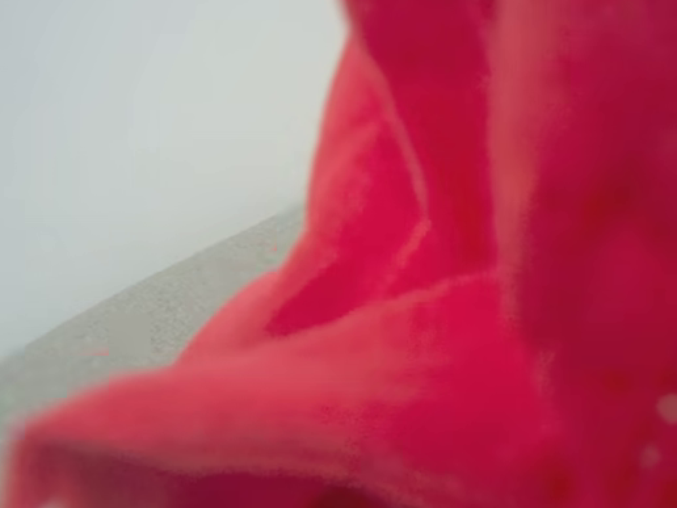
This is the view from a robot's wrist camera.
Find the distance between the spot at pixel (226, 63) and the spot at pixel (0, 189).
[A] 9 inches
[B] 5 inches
[B]

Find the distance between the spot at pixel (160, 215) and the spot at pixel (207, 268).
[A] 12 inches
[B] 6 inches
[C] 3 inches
[B]

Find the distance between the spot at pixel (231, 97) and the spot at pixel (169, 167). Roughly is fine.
2 inches

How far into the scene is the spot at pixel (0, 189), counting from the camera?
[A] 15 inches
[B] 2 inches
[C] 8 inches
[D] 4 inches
[A]

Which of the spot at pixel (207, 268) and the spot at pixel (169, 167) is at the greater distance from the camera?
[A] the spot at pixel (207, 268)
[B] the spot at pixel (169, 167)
[B]

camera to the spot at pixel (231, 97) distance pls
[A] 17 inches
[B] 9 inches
[A]

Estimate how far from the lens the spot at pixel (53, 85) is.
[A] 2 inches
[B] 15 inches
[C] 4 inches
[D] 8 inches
[B]

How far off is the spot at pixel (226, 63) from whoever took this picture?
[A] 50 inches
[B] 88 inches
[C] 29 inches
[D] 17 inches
[D]

